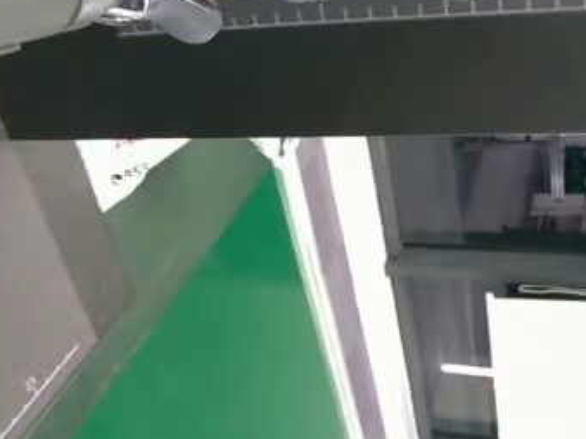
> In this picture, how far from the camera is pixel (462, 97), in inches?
Close to 10.2 inches.
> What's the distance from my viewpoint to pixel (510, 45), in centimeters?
About 24.1 centimeters.
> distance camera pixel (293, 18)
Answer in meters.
It's roughly 0.265 meters from the lens.
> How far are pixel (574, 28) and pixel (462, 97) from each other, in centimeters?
About 4.5 centimeters apart.
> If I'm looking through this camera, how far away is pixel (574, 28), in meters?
0.230 meters.
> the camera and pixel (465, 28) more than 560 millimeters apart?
No
